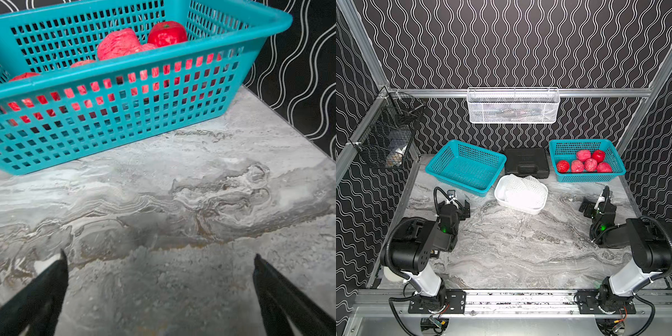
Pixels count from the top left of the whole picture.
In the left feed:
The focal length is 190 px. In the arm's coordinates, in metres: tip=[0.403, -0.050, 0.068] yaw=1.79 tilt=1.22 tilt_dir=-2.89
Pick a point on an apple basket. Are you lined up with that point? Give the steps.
Apple basket: pixel (104, 116)
Spot straight below the gripper: (168, 296)
Gap right in the picture ~ -0.060 m
Gap up in the picture ~ 0.135 m
Picture right, in the arm's axes = (cos(yaw), sin(yaw)) = (cos(1.79), sin(1.79)) = (-0.217, 0.976)
Picture up, in the arm's axes = (-sin(yaw), cos(yaw)) = (-0.976, -0.217)
Move = gap right * picture right + gap up * picture up = -0.060 * (-0.217, 0.976) + 0.135 * (-0.976, -0.217) = (-0.119, -0.088) m
New position = tip + move = (0.403, -0.050) + (-0.119, -0.088) = (0.284, -0.138) m
Length of the move = sqrt((-0.119)**2 + (-0.088)**2) = 0.148 m
Lined up (within 0.02 m)? 0.148 >= 0.02, so no
